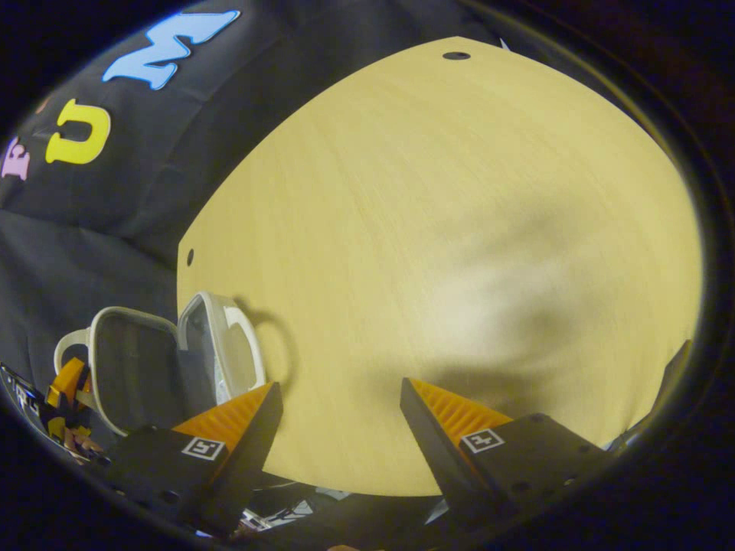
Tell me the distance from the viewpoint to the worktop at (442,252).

Depth: 21.3cm.

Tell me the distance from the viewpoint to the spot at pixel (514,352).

Depth: 16.2cm.

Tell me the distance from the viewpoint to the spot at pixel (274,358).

Depth: 30.5cm.

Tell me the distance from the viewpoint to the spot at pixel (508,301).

Depth: 17.5cm.

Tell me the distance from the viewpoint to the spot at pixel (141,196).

Depth: 56.6cm.

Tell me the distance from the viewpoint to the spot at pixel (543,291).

Depth: 16.0cm.

